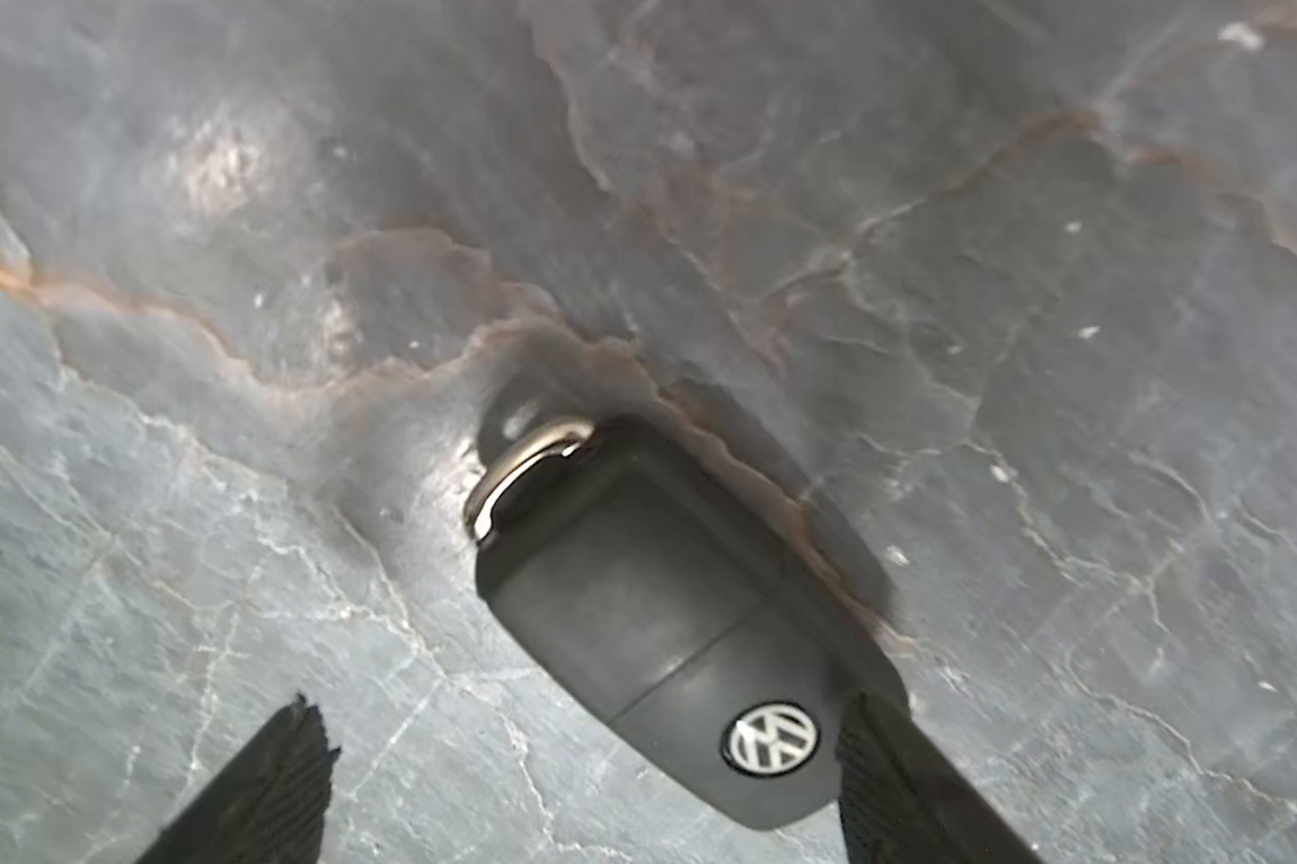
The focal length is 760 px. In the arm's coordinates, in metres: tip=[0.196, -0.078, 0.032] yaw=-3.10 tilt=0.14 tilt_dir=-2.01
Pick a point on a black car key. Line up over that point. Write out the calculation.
Black car key: pixel (658, 616)
Spot straight below the gripper: (579, 702)
Gap right in the image: about 0.011 m
Gap up in the image: about 0.014 m
Image right, in the arm's axes = (cos(yaw), sin(yaw)) = (cos(-3.10), sin(-3.10)) = (-0.999, -0.042)
Image up, in the arm's axes = (-sin(yaw), cos(yaw)) = (0.042, -0.999)
Move = gap right * image right + gap up * image up = 0.011 * (-0.999, -0.042) + 0.014 * (0.042, -0.999) = (-0.010, -0.014) m
New position = tip + move = (0.196, -0.078) + (-0.010, -0.014) = (0.186, -0.092) m
Distance to move = sqrt((-0.010)^2 + (-0.014)^2) = 0.017 m
Lined up before the move (within 0.02 m)? 0.017 < 0.02, so yes
